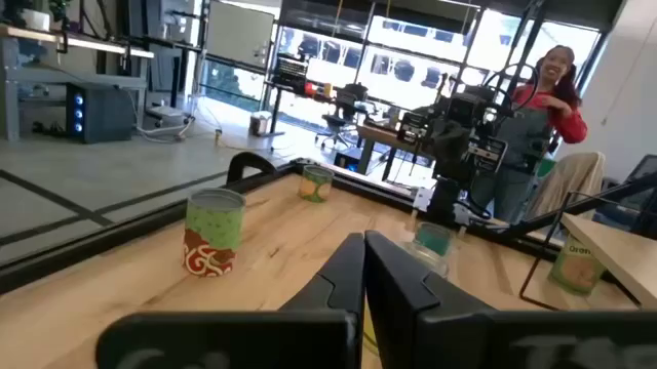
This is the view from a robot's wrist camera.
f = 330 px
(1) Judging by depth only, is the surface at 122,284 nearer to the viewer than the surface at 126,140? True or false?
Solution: true
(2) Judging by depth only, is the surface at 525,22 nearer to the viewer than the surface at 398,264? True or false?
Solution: false
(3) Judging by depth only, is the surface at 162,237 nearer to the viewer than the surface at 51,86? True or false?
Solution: true
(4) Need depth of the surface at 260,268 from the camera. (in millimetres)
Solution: around 423 millimeters
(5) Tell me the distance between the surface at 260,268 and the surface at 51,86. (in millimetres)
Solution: around 3798 millimeters
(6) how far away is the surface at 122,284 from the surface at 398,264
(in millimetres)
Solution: around 356 millimeters
